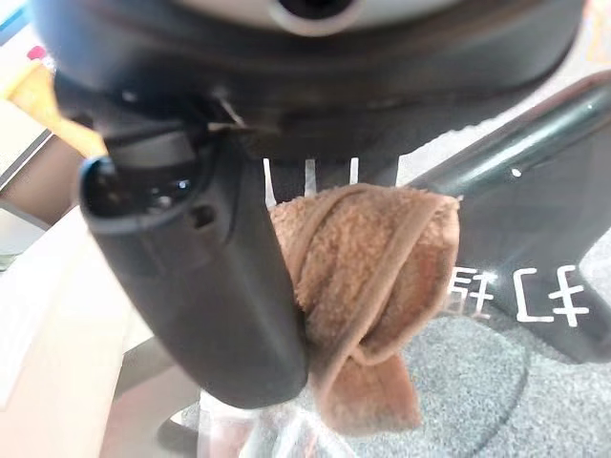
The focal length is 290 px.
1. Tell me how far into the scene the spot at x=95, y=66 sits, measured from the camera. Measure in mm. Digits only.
45
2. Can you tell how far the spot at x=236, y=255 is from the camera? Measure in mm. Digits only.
59
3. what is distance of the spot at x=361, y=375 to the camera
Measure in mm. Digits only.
84
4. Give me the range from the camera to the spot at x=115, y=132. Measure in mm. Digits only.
52
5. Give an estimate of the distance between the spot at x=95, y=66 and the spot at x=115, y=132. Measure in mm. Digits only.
11
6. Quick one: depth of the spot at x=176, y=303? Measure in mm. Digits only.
62
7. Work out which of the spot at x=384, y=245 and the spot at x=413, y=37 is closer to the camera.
spot at x=413, y=37
